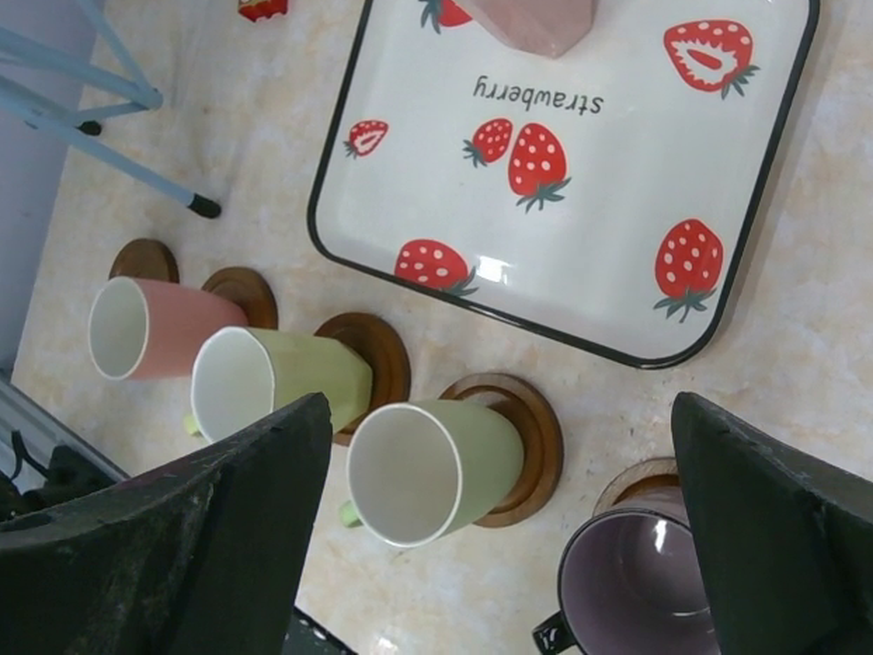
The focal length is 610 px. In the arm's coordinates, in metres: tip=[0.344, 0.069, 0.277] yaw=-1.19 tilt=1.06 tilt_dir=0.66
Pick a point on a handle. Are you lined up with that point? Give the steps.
Handle: at (352, 514)
Spot straight below the gripper: (689, 402)
Gap right in the picture ≈ -0.186 m
Gap up in the picture ≈ -0.068 m
Picture right, in the arm's axes = (cos(yaw), sin(yaw)) = (cos(-1.19), sin(-1.19)) = (0.372, -0.928)
Picture up, in the arm's axes = (-sin(yaw), cos(yaw)) = (0.928, 0.372)
Move = gap right · picture right + gap up · picture up = -0.186 · (0.372, -0.928) + (-0.068) · (0.928, 0.372) = (-0.132, 0.147) m
New position = tip + move = (0.344, 0.069) + (-0.132, 0.147) = (0.212, 0.216) m
Distance to move = √((-0.132)² + 0.147²) = 0.198 m
Lined up (within 0.02 m)? 0.198 ≥ 0.02, so no
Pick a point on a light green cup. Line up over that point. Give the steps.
Light green cup: at (257, 366)
Spot straight below the gripper: (689, 402)
Gap right in the picture ≈ -0.278 m
Gap up in the picture ≈ 0.024 m
Picture right, in the arm's axes = (cos(yaw), sin(yaw)) = (cos(-1.19), sin(-1.19)) = (0.372, -0.928)
Picture up, in the arm's axes = (-sin(yaw), cos(yaw)) = (0.928, 0.372)
Move = gap right · picture right + gap up · picture up = -0.278 · (0.372, -0.928) + 0.024 · (0.928, 0.372) = (-0.081, 0.267) m
New position = tip + move = (0.344, 0.069) + (-0.081, 0.267) = (0.263, 0.336) m
Distance to move = √((-0.081)² + 0.267²) = 0.279 m
Lined up already (within 0.02 m)? 0.279 ≥ 0.02, so no
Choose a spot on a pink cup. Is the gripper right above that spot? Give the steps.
Pink cup: at (155, 317)
Spot straight below the gripper: (689, 402)
Gap right in the picture ≈ -0.382 m
Gap up in the picture ≈ 0.063 m
Picture right, in the arm's axes = (cos(yaw), sin(yaw)) = (cos(-1.19), sin(-1.19)) = (0.372, -0.928)
Picture up, in the arm's axes = (-sin(yaw), cos(yaw)) = (0.928, 0.372)
Move = gap right · picture right + gap up · picture up = -0.382 · (0.372, -0.928) + 0.063 · (0.928, 0.372) = (-0.084, 0.378) m
New position = tip + move = (0.344, 0.069) + (-0.084, 0.378) = (0.260, 0.447) m
Distance to move = √((-0.084)² + 0.378²) = 0.387 m
Lined up (within 0.02 m)? 0.387 ≥ 0.02, so no
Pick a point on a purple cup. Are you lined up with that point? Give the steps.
Purple cup: at (633, 605)
Spot straight below the gripper: (689, 402)
Gap right in the picture ≈ -0.032 m
Gap up in the picture ≈ -0.121 m
Picture right, in the arm's axes = (cos(yaw), sin(yaw)) = (cos(-1.19), sin(-1.19)) = (0.372, -0.928)
Picture up, in the arm's axes = (-sin(yaw), cos(yaw)) = (0.928, 0.372)
Move = gap right · picture right + gap up · picture up = -0.032 · (0.372, -0.928) + (-0.121) · (0.928, 0.372) = (-0.124, -0.015) m
New position = tip + move = (0.344, 0.069) + (-0.124, -0.015) = (0.220, 0.054) m
Distance to move = √((-0.124)² + (-0.015)²) = 0.125 m
Lined up (within 0.02 m)? 0.125 ≥ 0.02, so no
